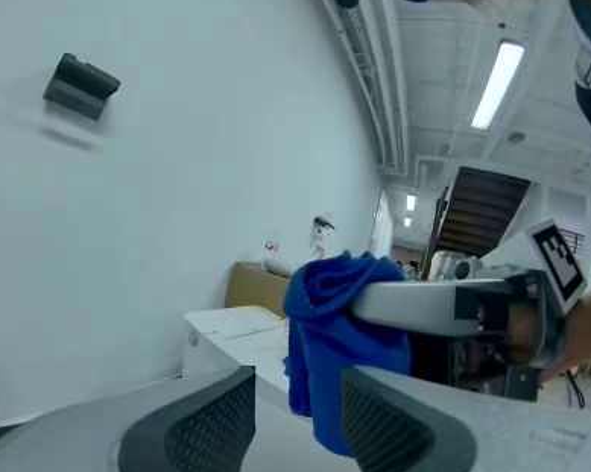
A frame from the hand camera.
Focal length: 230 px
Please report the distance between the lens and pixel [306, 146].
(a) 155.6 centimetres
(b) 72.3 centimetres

a

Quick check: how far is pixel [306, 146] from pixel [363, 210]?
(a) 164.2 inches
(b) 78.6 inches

b

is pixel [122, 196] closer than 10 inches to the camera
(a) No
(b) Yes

a

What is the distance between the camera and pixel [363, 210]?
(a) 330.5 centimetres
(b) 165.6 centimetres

a

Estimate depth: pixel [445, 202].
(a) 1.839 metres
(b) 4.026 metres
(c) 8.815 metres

b

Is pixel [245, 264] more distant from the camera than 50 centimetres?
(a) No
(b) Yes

b

